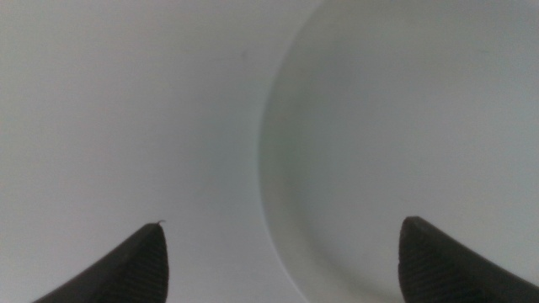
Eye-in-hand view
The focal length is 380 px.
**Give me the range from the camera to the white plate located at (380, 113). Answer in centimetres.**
About 18.5 centimetres from the camera.

